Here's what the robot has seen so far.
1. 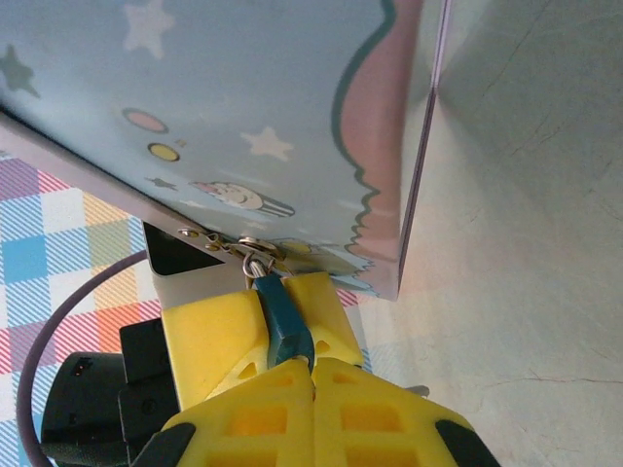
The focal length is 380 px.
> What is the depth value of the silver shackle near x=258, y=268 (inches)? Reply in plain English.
Around 4.9 in.
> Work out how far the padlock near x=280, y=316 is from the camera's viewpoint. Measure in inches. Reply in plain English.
4.2 in.
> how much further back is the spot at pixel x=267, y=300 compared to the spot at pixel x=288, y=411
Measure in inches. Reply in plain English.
My estimate is 1.7 in.
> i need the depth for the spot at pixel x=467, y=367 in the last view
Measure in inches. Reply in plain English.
Around 9.7 in.
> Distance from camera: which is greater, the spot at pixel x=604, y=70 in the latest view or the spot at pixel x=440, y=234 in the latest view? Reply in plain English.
The farther one is the spot at pixel x=440, y=234 in the latest view.
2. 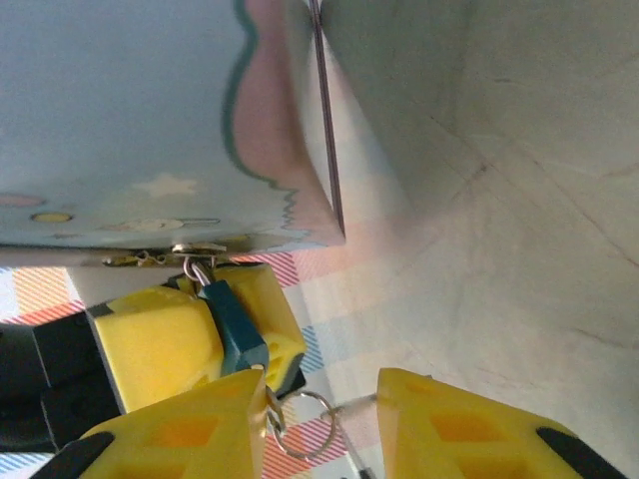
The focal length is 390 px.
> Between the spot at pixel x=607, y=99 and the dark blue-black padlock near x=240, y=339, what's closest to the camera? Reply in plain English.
The spot at pixel x=607, y=99, it seems.
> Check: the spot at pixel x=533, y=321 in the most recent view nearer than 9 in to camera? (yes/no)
yes
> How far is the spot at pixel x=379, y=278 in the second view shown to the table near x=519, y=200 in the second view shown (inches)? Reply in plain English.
Somewhere around 5.4 in.
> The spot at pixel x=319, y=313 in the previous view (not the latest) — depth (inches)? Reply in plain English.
Approximately 4.7 in.
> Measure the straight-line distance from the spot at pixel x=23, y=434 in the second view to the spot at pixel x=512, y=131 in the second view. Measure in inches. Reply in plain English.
I'd say 10.0 in.
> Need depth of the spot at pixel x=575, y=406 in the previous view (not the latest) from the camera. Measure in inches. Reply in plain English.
5.9 in or so.
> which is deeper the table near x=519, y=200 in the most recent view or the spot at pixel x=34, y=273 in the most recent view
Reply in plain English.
The more distant is the spot at pixel x=34, y=273 in the most recent view.
